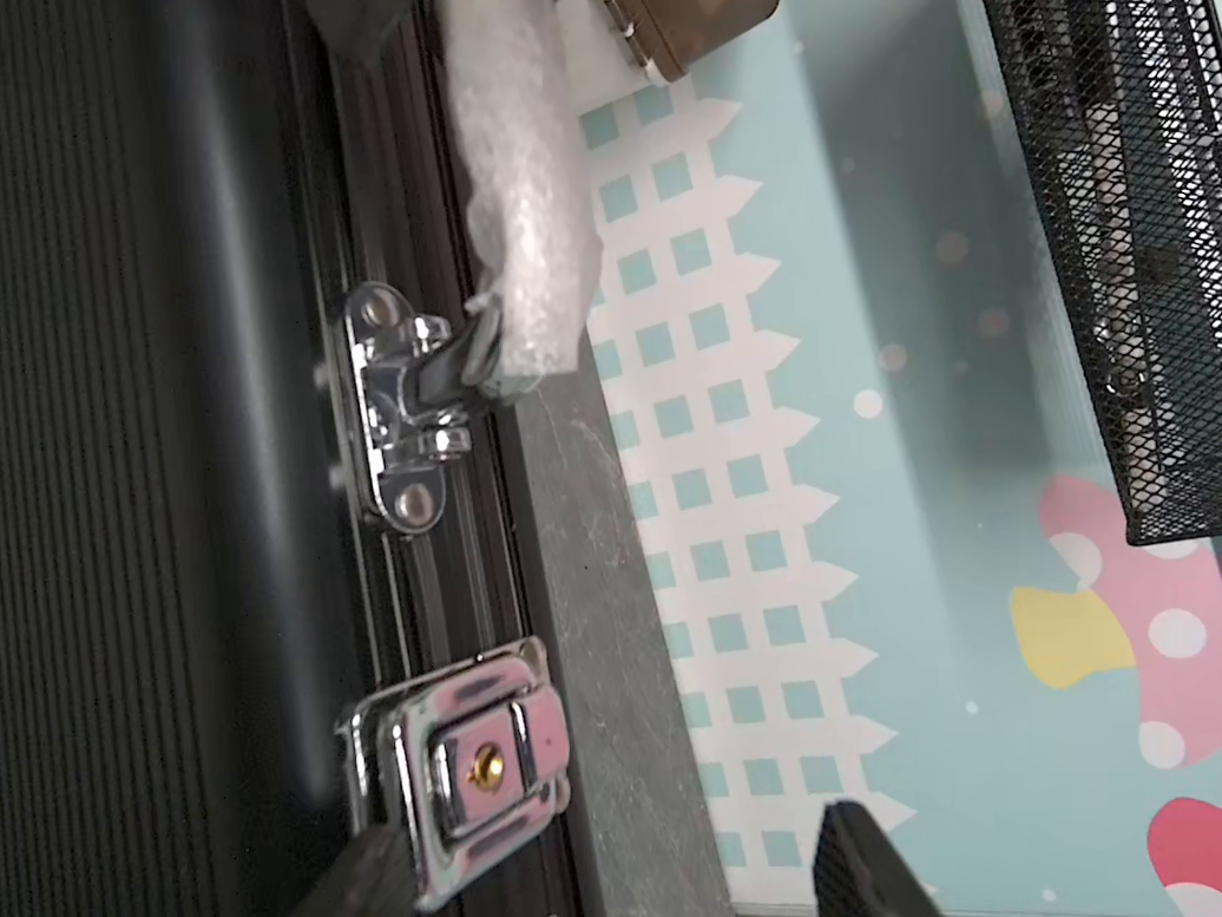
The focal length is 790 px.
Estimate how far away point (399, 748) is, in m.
0.107
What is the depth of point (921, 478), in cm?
60.3
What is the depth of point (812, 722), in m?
0.665
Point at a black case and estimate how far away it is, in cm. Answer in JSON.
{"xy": [110, 187], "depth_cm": 12.5}
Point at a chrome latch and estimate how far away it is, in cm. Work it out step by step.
Location: (464, 738)
Opposite edges: (426, 677), (495, 862)
Size in pixels = sqrt((495 - 426)**2 + (862 - 677)**2) = 197 px
True size ~ 2.8 cm
Distance = focal length * true size / size in pixels = 790 * 2.8 / 197 = 11.2 cm
